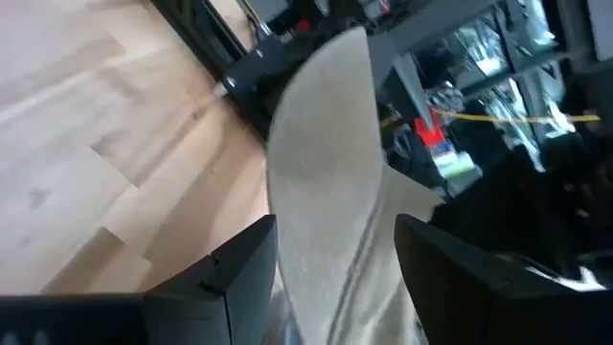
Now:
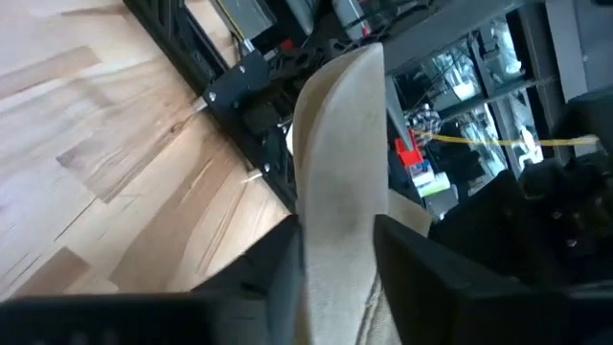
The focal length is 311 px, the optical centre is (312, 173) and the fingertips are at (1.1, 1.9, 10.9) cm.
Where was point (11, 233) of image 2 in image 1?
[55, 215]
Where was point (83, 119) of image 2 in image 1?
[112, 107]
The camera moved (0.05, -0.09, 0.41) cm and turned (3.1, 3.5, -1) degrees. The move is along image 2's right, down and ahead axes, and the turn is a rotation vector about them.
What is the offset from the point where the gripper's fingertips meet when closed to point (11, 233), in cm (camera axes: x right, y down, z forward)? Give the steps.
Same point in image 1: (55, 215)
Lens distortion: small
Corrected for the turn = (55, 215) rotated by (-3.1, -3.5, 1) degrees = (18, 230)
Shift in x = 18 - 11 = 7 px, too small to triangulate
Estimated depth ≈ 17.3 cm
Right of the camera ≈ -17.0 cm
Down from the camera ≈ 3.4 cm
From the fingertips = (right, down, depth) - fingertips = (-17.0, 3.4, 17.3) - (1.1, 1.9, 10.9) = (-18.1, 1.5, 6.4) cm
Between the fingers? no
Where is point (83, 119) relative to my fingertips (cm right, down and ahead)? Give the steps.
Same point in image 1: (112, 107)
Lens distortion: small
Corrected for the turn = (112, 107) rotated by (-3.1, -3.5, 1) degrees = (87, 118)
Shift in x = 87 - 83 = 4 px, too small to triangulate
Estimated depth ≈ 23.6 cm
Right of the camera ≈ -17.6 cm
Down from the camera ≈ -4.1 cm
From the fingertips = (right, down, depth) - fingertips = (-17.6, -4.1, 23.6) - (1.1, 1.9, 10.9) = (-18.7, -6.0, 12.7) cm
Between the fingers? no
